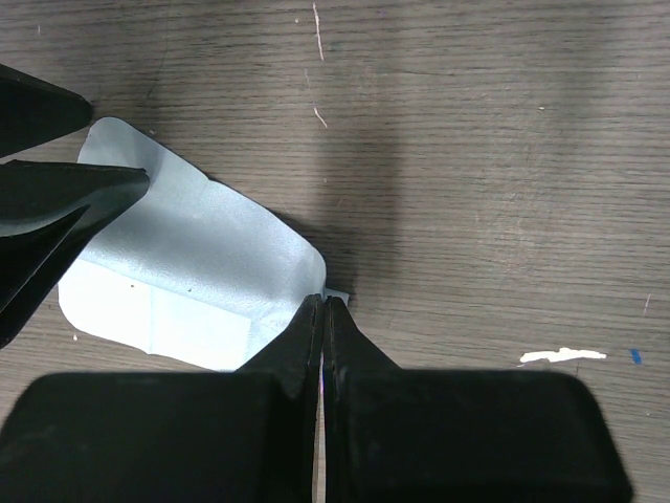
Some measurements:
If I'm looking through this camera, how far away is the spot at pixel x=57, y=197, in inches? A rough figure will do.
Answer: 4 in.
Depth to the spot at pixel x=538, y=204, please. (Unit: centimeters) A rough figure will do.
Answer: 14 cm.
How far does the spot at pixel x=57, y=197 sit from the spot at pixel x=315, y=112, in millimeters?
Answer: 84 mm.
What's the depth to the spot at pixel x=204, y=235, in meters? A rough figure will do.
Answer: 0.17 m.
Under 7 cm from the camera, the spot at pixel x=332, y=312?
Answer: No.
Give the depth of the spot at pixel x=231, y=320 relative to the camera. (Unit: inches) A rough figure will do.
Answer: 7 in.
